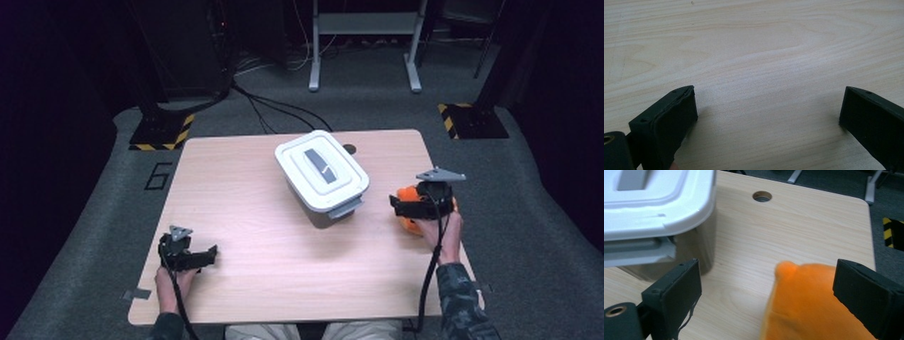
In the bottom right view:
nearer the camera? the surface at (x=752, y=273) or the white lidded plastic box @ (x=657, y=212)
white lidded plastic box @ (x=657, y=212)
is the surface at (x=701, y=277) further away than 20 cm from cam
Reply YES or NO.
YES
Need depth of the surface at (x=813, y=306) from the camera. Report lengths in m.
0.126
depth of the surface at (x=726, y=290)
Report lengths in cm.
23.8
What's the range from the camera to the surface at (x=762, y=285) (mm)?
243
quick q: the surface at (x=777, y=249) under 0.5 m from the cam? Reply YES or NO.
YES
